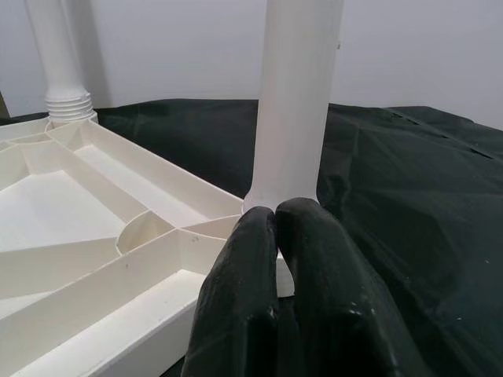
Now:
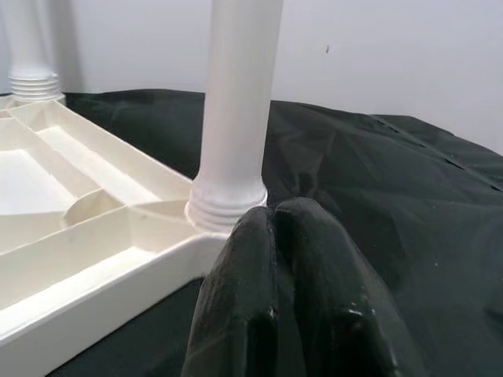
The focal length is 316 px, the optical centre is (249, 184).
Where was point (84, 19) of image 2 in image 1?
[108, 37]
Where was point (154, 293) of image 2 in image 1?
hidden
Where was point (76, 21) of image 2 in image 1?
[101, 40]
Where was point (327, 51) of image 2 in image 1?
[340, 49]
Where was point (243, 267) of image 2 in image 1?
on the gripper
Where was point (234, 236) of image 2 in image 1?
on the gripper
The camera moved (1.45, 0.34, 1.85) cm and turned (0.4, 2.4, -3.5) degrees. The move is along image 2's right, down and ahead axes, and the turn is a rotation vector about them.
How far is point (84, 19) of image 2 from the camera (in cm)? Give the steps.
Same point in image 1: (108, 37)
Lens distortion: small
Corrected for the turn = (108, 37) rotated by (-0.4, -2.4, 3.5) degrees = (102, 28)
Shift in x = 102 - 84 = 18 px
Pixels from centre = 102 - 249 = -147 px
Depth = (focal length * move right - pixels from centre * move ahead) / shift = (316 * 1.45 - (-147) * 1.85) / 18 = (458.2 - (-271.95)) / 18 = 730.15 / 18 = 40.6 cm
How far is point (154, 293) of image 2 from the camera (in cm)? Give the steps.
Same point in image 1: hidden, so can't triangulate
Depth by eye ~ 16.9 cm
